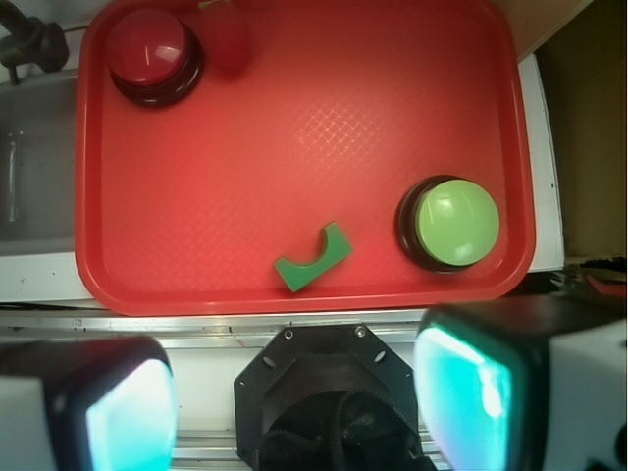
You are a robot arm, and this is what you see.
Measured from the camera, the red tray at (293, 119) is 0.30m away.
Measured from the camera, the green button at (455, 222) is 0.26m away.
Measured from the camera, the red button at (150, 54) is 0.26m away.
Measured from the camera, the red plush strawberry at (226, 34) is 0.27m away.
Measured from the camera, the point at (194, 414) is 0.28m away.
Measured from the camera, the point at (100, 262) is 0.28m away.
